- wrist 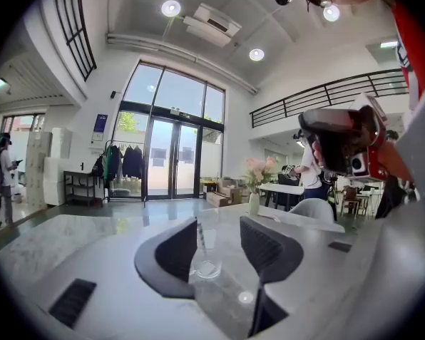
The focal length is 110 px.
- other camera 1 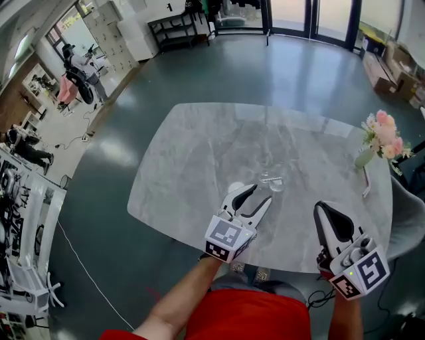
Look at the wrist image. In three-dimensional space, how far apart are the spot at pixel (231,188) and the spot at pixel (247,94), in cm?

443 centimetres

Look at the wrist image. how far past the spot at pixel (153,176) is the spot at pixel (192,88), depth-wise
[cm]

46 centimetres

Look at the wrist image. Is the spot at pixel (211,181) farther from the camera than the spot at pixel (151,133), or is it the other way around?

the spot at pixel (211,181)

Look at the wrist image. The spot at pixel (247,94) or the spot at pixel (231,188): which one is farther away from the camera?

the spot at pixel (247,94)

